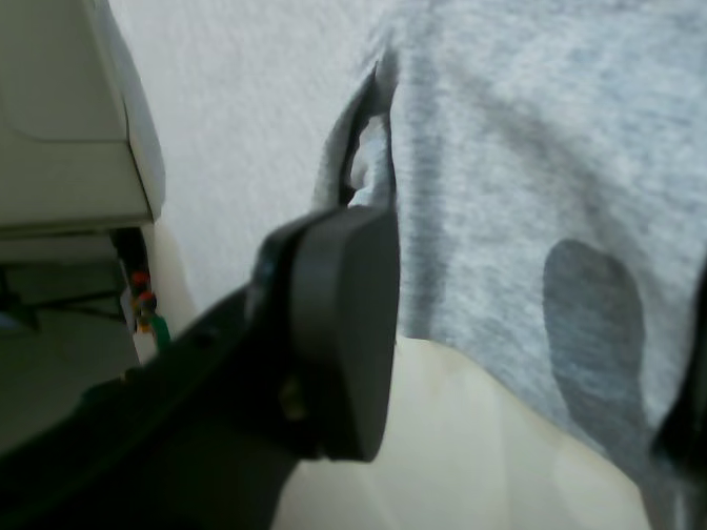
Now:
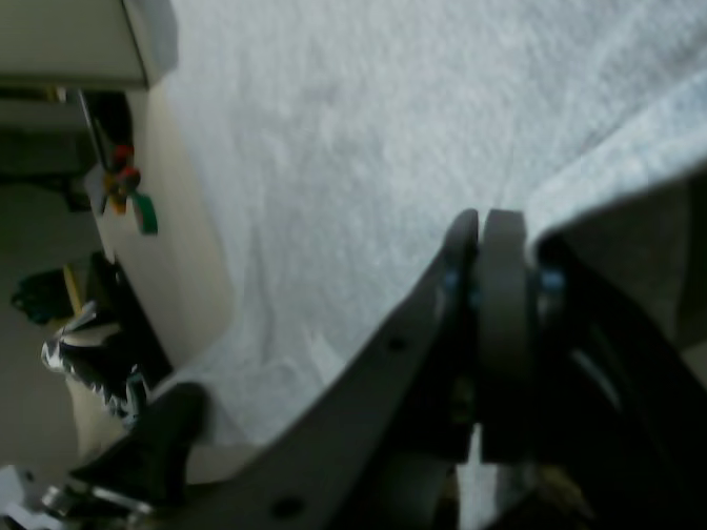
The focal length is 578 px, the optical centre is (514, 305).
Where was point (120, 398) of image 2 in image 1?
hidden
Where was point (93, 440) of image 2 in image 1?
out of view
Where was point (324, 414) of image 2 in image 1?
on the gripper
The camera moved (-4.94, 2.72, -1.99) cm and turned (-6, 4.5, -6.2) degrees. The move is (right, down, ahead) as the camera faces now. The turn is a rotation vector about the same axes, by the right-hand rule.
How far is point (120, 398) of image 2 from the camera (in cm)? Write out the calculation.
In image 1: hidden, so can't triangulate
Depth by eye ~ 322.8 cm
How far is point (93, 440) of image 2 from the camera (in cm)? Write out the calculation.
In image 1: out of view, so can't triangulate
Depth by eye ~ 345.3 cm
